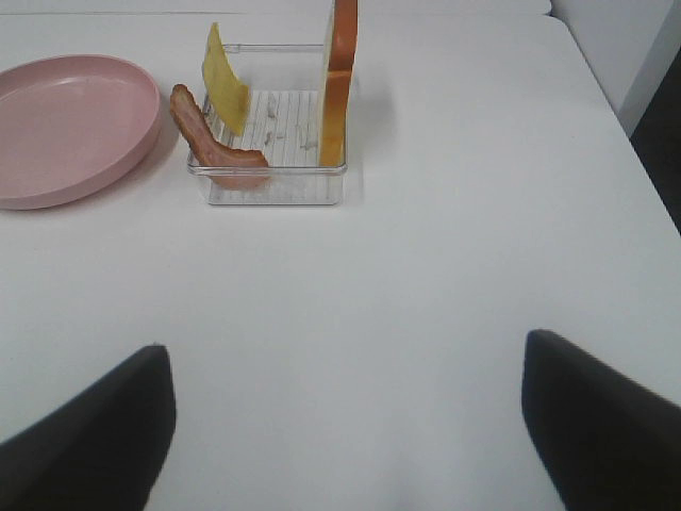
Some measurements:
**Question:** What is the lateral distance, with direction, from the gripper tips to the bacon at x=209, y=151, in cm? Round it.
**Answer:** Left: 10 cm

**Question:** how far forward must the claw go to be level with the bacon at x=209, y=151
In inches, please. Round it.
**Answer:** 14 in

